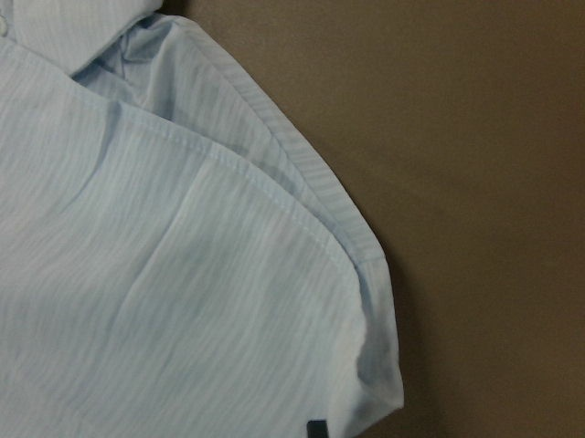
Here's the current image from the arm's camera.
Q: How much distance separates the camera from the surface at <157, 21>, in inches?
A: Around 8.4 inches
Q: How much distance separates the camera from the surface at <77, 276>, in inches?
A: Around 8.9 inches
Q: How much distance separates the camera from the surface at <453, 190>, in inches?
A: Around 7.0 inches
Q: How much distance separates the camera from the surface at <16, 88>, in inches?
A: Around 9.2 inches
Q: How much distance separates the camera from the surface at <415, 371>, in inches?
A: Around 7.1 inches
